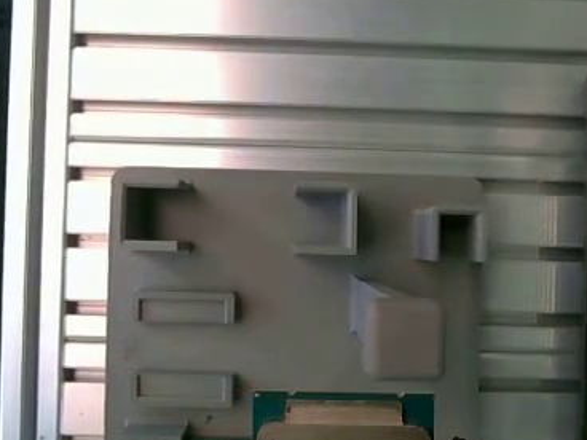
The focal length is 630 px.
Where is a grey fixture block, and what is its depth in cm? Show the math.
Pixel: (396, 326)
Edge pixels: (396, 290), (396, 378)
Size in the image = 378 - 290 = 88 px
True size ≈ 3.2 cm
Depth = focal length * true size / size in the image = 630 * 3.2 / 88 = 22.9 cm
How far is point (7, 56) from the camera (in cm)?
120.9
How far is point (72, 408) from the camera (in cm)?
37.3
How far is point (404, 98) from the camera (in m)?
0.38
